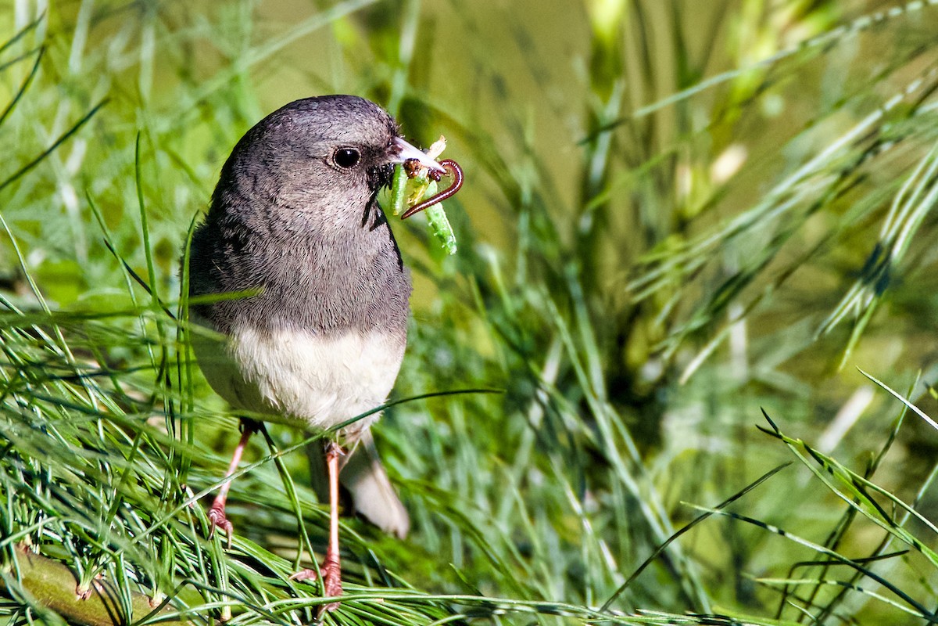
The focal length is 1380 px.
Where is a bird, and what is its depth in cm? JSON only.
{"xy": [308, 294], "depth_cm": 38.6}
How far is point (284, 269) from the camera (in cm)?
38.6
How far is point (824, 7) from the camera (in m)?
0.444
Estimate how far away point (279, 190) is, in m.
0.394
